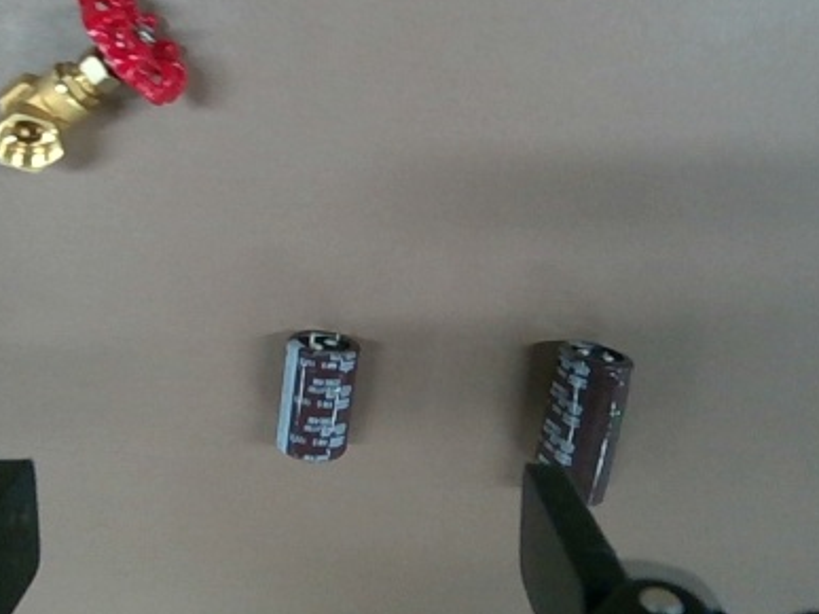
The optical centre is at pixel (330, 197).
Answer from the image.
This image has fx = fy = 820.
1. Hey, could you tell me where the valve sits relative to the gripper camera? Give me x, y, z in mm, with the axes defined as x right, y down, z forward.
(-94, -39, 309)
